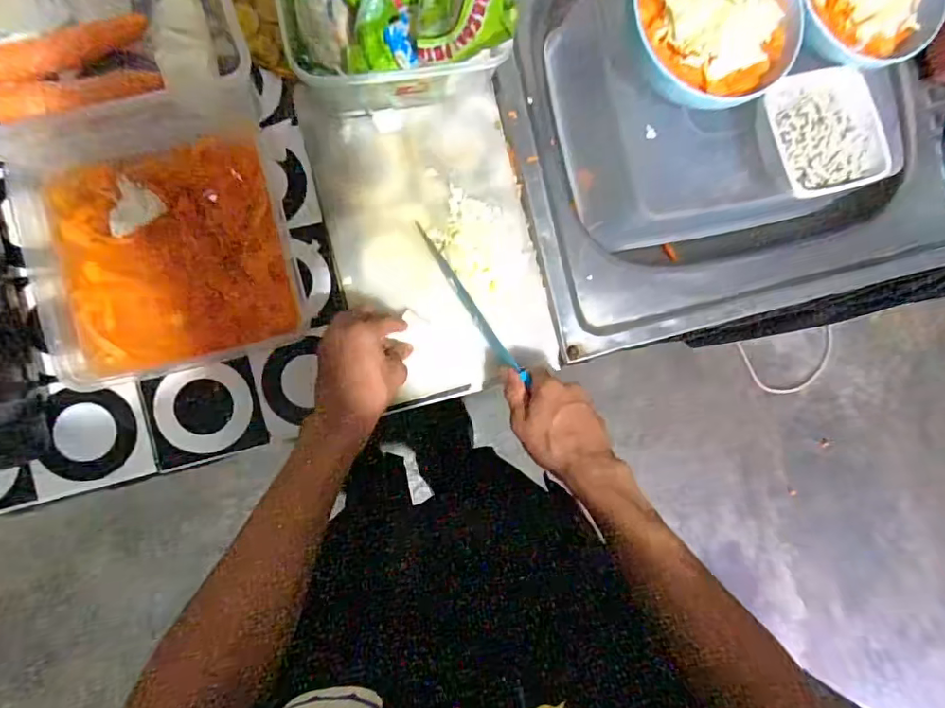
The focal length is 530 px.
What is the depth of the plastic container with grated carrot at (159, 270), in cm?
46.5
